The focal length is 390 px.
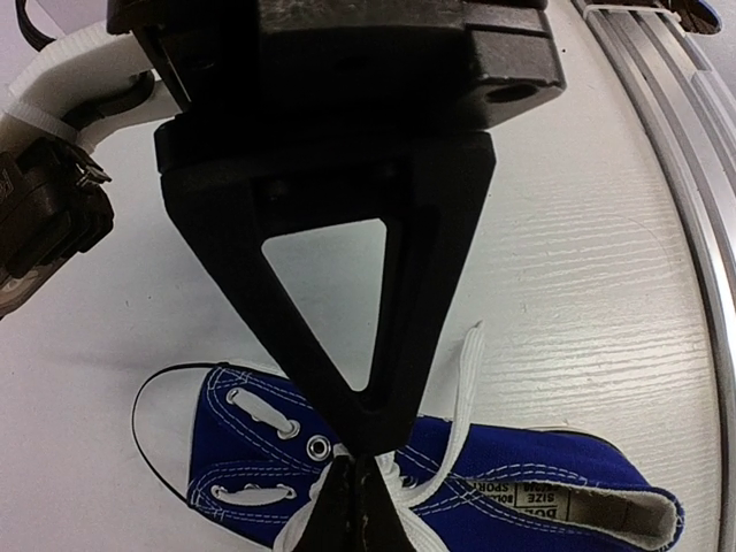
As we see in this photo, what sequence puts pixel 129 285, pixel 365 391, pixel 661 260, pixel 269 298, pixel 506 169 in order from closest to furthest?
1. pixel 269 298
2. pixel 365 391
3. pixel 661 260
4. pixel 506 169
5. pixel 129 285

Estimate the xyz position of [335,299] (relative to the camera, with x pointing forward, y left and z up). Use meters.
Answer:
(0.215, 0.013, -0.017)

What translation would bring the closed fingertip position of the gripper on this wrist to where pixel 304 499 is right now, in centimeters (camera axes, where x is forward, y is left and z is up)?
(5.0, 2.3, -4.5)

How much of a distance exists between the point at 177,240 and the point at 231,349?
0.323 feet

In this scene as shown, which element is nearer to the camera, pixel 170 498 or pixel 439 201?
pixel 439 201

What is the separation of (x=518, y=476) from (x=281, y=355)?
92mm

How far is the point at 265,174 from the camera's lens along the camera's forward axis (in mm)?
64

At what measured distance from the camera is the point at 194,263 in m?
0.25

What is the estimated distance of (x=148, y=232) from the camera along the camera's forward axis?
0.28 metres

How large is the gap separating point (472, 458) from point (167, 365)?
0.639ft

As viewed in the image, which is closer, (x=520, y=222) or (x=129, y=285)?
(x=520, y=222)

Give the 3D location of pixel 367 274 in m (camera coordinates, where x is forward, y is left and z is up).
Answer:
(0.216, -0.005, -0.003)

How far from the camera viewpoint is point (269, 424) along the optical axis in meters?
0.14

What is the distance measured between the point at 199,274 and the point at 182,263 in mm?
20

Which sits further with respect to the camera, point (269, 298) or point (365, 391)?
point (365, 391)

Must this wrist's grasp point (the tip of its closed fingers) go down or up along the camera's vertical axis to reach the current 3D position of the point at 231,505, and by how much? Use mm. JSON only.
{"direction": "down", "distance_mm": 57}

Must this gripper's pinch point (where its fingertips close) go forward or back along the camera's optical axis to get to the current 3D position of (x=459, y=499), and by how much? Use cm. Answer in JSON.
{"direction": "forward", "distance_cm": 3.2}

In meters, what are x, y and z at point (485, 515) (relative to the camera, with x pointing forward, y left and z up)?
(0.121, -0.048, -0.092)

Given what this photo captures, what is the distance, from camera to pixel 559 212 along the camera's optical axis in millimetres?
200

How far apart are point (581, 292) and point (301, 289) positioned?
0.506 ft

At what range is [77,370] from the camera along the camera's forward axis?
0.814 ft

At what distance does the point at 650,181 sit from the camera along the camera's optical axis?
0.19 meters

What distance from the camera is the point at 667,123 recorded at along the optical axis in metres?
0.19

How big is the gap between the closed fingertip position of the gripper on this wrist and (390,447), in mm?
10

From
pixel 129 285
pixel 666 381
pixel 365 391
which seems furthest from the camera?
pixel 129 285

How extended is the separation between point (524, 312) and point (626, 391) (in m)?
0.07

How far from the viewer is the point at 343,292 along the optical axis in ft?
0.71
